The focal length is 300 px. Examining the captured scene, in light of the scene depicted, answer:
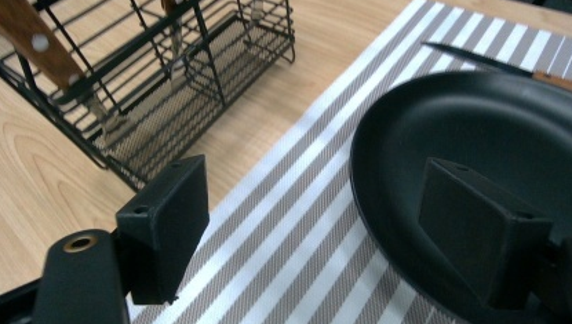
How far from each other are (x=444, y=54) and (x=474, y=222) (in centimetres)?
29.8

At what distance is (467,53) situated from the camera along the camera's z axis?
31.1 centimetres

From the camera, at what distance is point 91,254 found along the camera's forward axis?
58 mm

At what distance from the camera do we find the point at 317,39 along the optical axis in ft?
1.135

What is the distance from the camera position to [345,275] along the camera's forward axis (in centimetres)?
20.2

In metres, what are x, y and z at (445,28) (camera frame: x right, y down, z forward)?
(0.182, -0.152, 0.339)

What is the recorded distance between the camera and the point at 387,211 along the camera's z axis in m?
0.209

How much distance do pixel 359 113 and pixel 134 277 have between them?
9.68 inches

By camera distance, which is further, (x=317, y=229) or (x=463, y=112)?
(x=463, y=112)

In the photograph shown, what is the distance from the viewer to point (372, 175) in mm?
222

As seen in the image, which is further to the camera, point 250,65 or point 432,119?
point 250,65

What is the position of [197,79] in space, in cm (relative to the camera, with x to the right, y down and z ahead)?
(-9.3, -8.8, 31.6)

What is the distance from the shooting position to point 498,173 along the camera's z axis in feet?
0.743

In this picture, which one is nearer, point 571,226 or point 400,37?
point 571,226

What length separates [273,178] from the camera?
0.248 metres

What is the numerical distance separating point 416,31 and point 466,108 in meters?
0.132

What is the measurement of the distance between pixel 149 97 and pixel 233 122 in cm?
9.7

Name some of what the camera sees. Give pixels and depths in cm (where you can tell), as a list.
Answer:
- black wire caddy (163, 84)
- placemat (288, 224): 22.5 cm
- wooden-handled knife (474, 58): 30.5 cm
